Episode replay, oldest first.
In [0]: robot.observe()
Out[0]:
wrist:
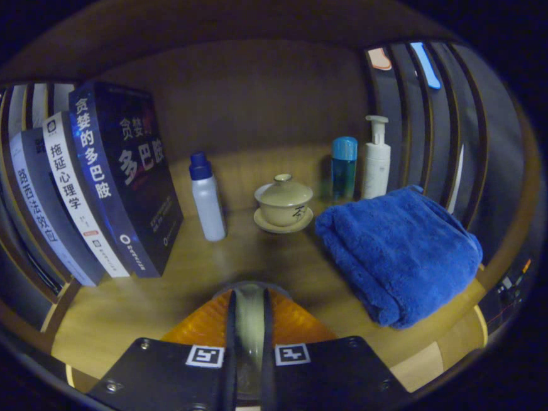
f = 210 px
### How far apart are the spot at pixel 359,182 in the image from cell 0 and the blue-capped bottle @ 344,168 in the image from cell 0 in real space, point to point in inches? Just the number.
4.2

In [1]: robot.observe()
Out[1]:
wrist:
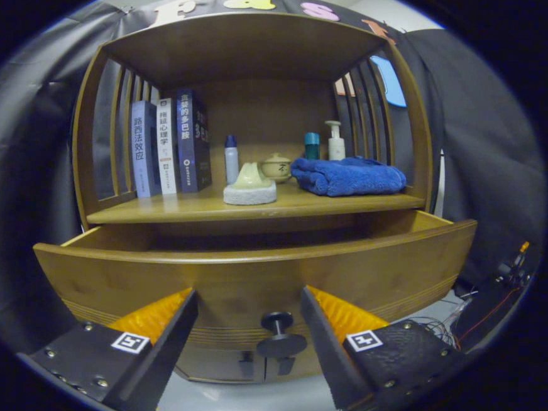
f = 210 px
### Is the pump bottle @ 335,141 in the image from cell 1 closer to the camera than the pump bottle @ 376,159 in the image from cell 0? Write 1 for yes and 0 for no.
0

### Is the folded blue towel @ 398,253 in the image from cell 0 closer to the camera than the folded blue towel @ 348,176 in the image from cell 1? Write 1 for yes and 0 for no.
1

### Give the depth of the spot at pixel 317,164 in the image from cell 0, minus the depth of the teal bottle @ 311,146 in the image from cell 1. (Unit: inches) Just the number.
-5.3

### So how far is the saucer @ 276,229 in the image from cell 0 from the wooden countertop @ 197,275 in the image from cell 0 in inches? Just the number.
5.0

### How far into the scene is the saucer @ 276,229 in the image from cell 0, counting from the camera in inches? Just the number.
11.1

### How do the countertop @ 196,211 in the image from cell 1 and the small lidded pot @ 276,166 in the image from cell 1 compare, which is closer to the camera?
countertop

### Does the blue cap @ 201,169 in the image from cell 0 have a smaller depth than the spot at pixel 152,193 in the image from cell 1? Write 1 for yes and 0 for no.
1

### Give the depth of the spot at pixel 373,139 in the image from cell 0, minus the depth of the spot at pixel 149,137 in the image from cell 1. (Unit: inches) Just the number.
-2.8

